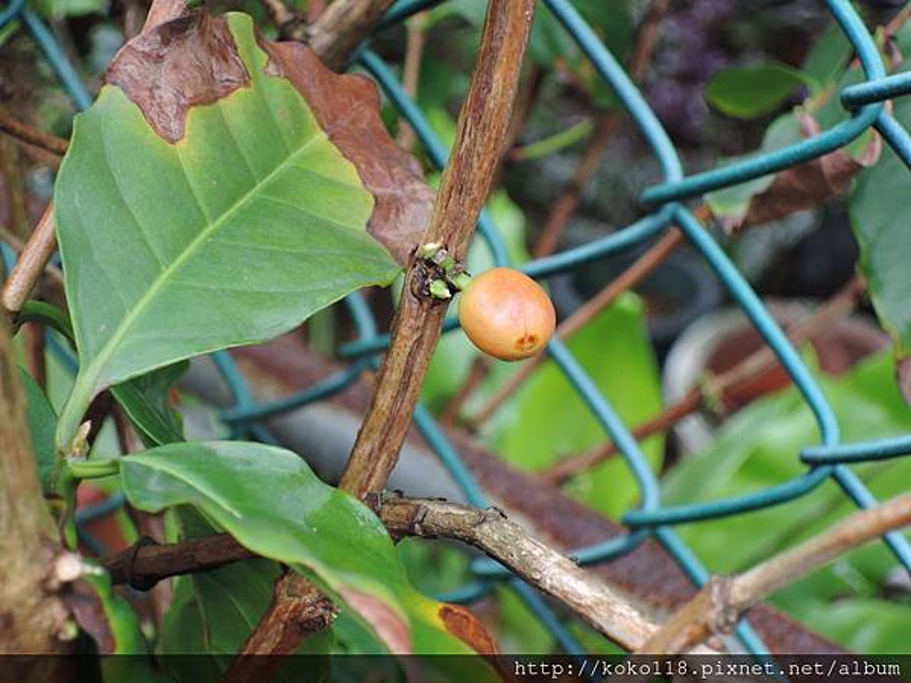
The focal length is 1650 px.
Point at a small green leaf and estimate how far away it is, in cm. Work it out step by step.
Location: (293, 527)
Edge pixels: (157, 448), (466, 648)
Apparent span = √((466 − 157)² + (648 − 448)²) = 368 px
True span ≈ 5.2 cm
Distance from the camera = focal length × true span / apparent span = 1650 × 5.2 / 368 = 23.3 cm
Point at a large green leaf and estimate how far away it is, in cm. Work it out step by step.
Location: (207, 214)
Edge pixels: (58, 439), (359, 81)
Apparent span = √((359 − 58)² + (439 − 81)²) = 468 px
True span ≈ 7.9 cm
Distance from the camera = focal length × true span / apparent span = 1650 × 7.9 / 468 = 27.9 cm
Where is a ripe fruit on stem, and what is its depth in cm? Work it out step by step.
Location: (507, 314)
Edge pixels: (466, 287), (547, 340)
Apparent span = √((547 − 466)² + (340 − 287)²) = 97 px
True span ≈ 1.4 cm
Distance from the camera = focal length × true span / apparent span = 1650 × 1.4 / 97 = 23.8 cm
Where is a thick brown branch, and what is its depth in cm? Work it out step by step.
Location: (424, 524)
Edge pixels: (110, 560), (652, 624)
Apparent span = √((652 − 110)² + (624 − 560)²) = 546 px
True span ≈ 8.1 cm
Distance from the camera = focal length × true span / apparent span = 1650 × 8.1 / 546 = 24.5 cm
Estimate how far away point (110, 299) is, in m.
0.269
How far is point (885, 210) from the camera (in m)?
0.362
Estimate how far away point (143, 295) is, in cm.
27.3
